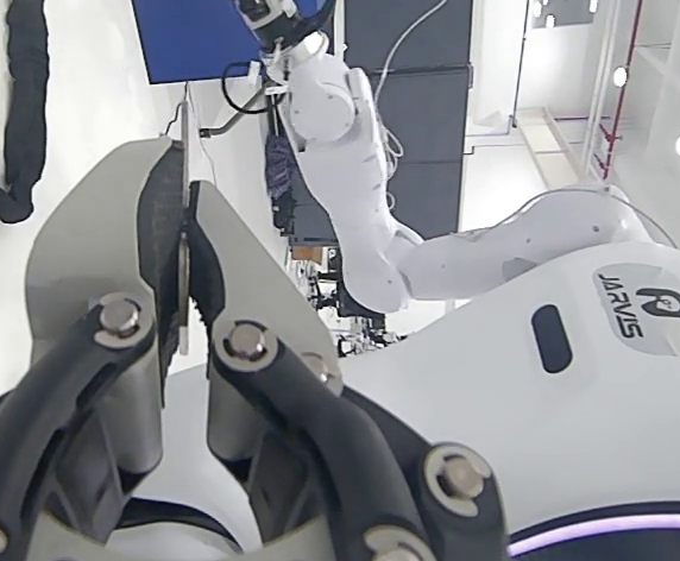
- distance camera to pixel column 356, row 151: 72.4 centimeters
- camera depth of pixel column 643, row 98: 683.9 centimeters
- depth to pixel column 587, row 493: 43.6 centimeters
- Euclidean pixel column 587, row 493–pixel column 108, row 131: 52.5 centimeters
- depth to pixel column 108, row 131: 58.3 centimeters
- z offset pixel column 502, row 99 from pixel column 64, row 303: 691.0 centimeters
